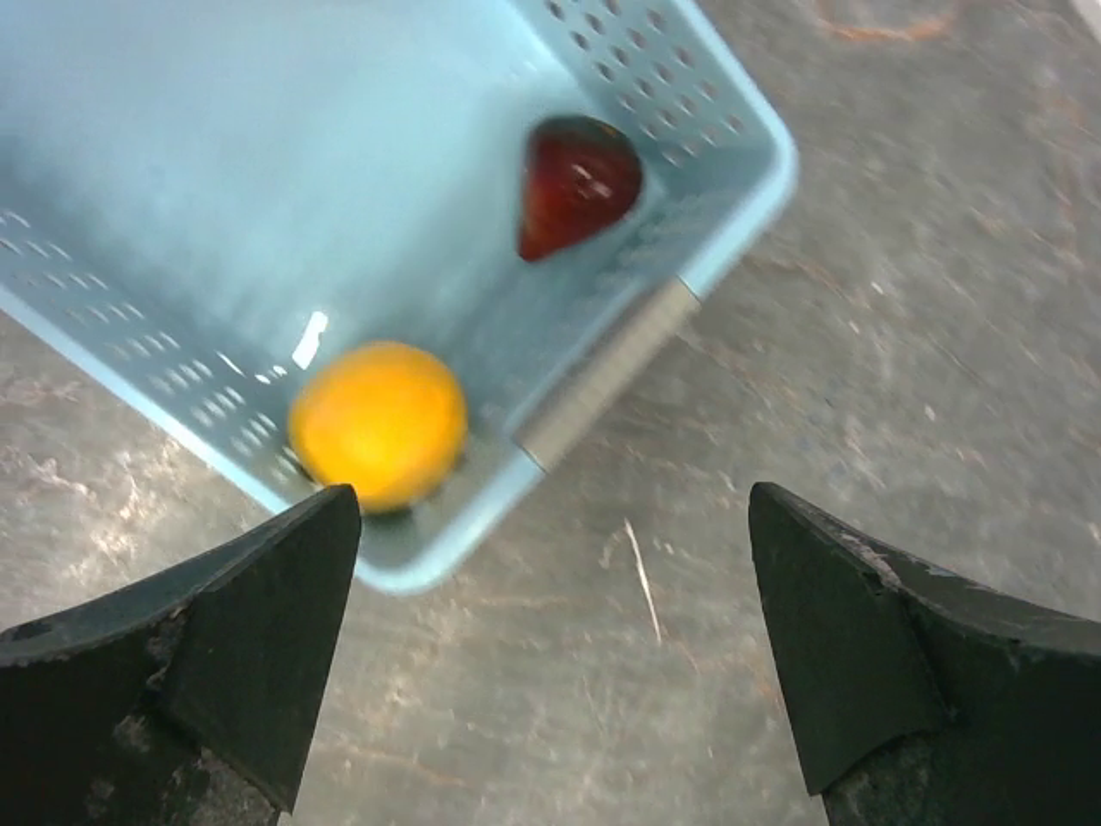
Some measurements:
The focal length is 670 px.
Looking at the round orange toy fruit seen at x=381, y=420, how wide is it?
57 millimeters
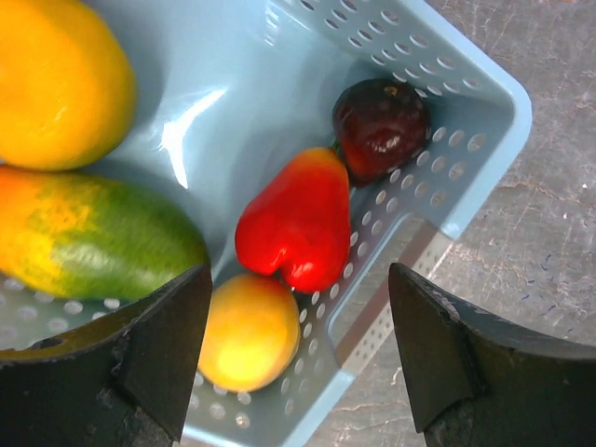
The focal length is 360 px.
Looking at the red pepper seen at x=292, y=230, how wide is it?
53 millimeters
